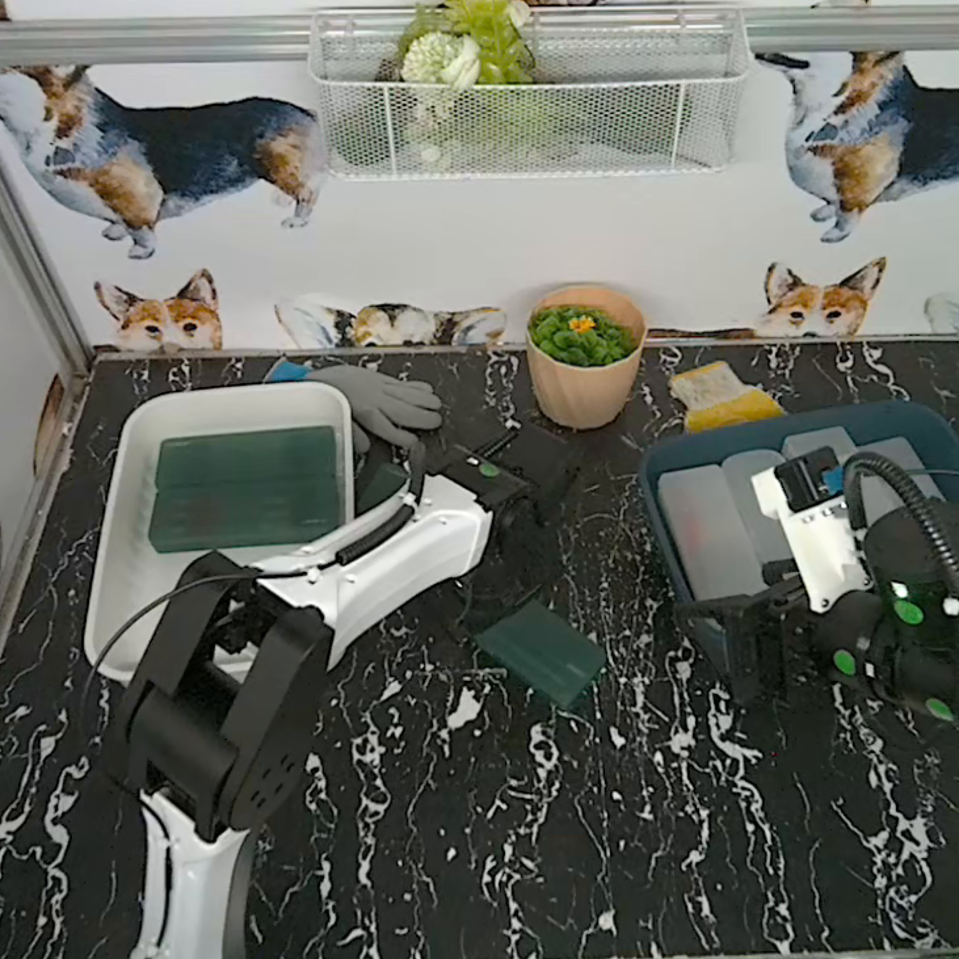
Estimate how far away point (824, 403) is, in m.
1.195
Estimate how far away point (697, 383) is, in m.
1.191
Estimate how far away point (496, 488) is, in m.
0.690
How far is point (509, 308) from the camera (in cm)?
124.4
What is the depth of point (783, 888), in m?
0.832
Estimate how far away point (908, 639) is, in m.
0.507
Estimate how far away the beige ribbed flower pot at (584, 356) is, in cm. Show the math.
Physical span ~ 12.5 cm
Endpoints: (528, 356), (640, 356)
Span in the image = 640 - 528 = 112 px
Focal length ~ 980 px
Distance from the camera = focal length * physical span / span in the image = 980 * 12.5 / 112 = 109.4 cm
